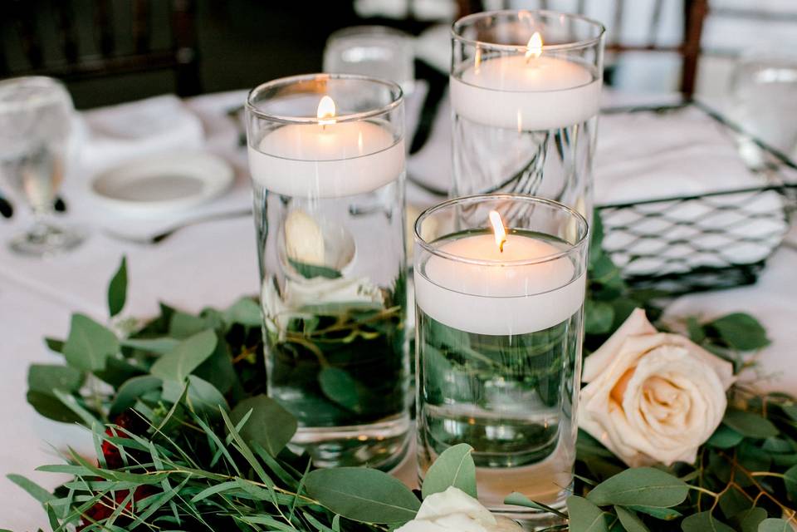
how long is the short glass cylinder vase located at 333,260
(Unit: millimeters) About 214 mm
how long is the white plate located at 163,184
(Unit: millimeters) About 129 mm
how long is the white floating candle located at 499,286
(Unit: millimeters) About 80 mm
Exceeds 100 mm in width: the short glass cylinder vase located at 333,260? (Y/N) N
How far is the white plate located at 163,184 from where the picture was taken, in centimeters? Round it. About 110 cm
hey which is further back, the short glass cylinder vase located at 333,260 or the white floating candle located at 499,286 The short glass cylinder vase
